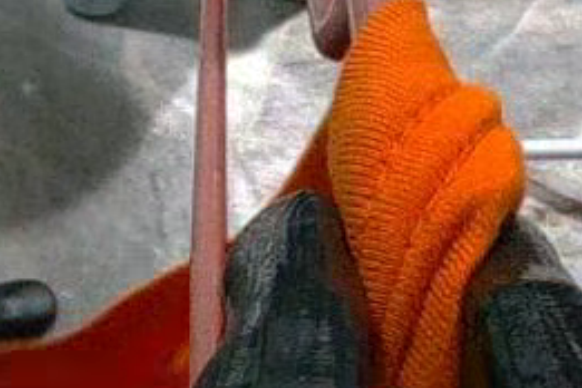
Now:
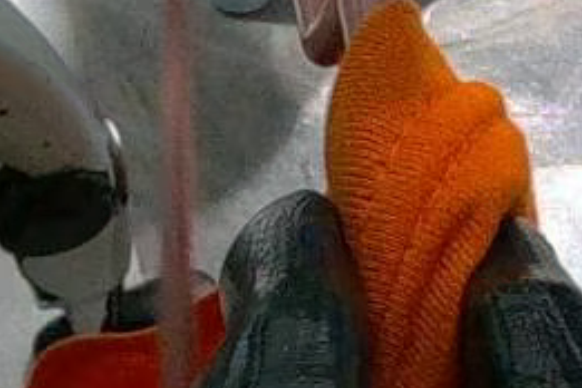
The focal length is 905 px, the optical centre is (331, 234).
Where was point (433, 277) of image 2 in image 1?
moved
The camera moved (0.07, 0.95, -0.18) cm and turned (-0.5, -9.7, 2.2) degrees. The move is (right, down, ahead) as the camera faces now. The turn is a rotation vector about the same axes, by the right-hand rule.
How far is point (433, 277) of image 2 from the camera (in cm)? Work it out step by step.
In image 1: it moved, so can't triangulate
Depth ≈ 7.5 cm
